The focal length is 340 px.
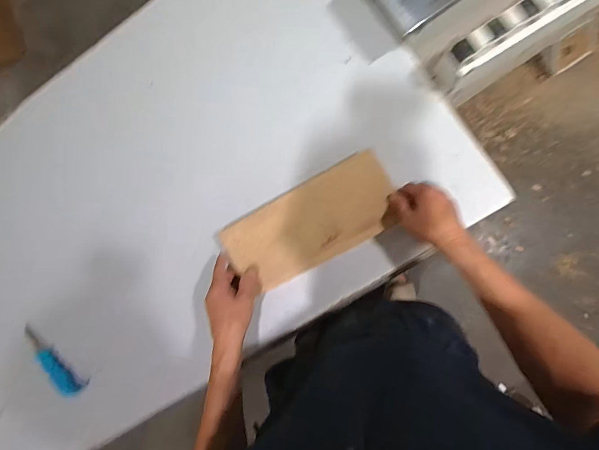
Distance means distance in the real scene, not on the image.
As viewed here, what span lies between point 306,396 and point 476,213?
0.39 metres

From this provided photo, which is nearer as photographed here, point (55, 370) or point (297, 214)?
point (297, 214)

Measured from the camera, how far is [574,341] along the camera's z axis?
0.36 meters

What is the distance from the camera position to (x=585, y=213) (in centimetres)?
136.6

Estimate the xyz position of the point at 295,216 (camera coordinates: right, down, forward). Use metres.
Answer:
(-0.006, -0.014, 0.580)

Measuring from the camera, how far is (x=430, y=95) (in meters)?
0.58

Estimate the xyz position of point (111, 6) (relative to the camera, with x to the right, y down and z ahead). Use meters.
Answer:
(-0.829, -0.964, 1.506)

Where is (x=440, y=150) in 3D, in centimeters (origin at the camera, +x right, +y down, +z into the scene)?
(23.5, -12.3, 56.8)

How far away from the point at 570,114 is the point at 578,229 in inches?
18.06

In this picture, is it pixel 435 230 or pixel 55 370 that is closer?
pixel 435 230

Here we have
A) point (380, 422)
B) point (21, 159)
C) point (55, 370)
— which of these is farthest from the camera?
point (21, 159)

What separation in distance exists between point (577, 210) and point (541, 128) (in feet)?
1.18

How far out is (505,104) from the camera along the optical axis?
4.620 feet

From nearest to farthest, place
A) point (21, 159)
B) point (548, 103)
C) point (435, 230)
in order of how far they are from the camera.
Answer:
point (435, 230), point (21, 159), point (548, 103)

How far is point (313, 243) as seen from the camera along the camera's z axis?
22.74 inches

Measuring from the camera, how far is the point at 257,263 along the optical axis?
0.59 metres

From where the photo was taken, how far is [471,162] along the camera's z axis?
1.801 ft

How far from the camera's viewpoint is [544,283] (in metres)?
1.34

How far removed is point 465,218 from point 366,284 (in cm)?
19.6

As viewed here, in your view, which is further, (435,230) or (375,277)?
(375,277)

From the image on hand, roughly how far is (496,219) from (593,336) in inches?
22.66

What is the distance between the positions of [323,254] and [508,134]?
4.119 ft

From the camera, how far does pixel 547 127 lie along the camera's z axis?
1.38 meters
